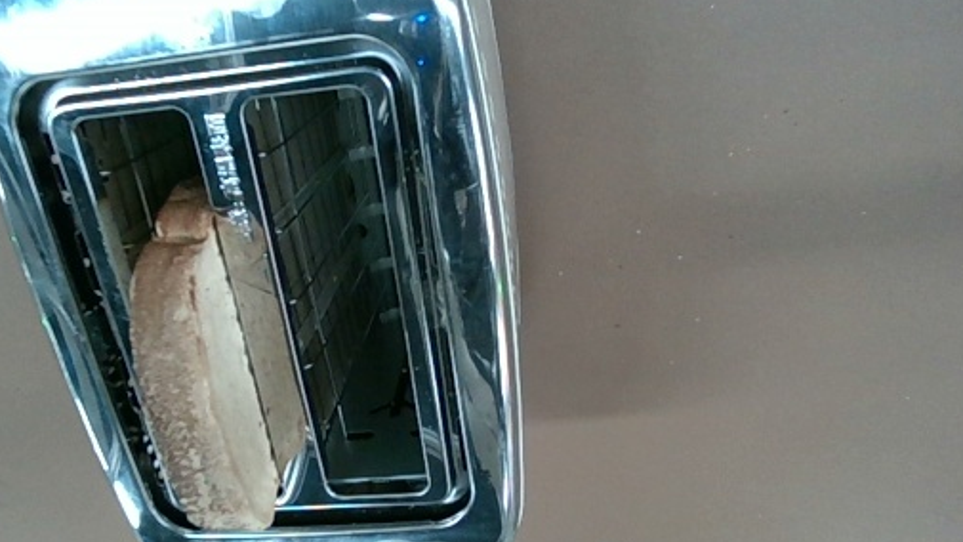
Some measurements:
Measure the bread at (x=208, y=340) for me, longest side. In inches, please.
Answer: 4.2in
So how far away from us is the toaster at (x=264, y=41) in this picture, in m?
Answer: 0.196m
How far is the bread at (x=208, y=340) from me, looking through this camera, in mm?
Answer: 202mm
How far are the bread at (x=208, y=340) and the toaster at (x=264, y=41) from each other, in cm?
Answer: 8.2cm
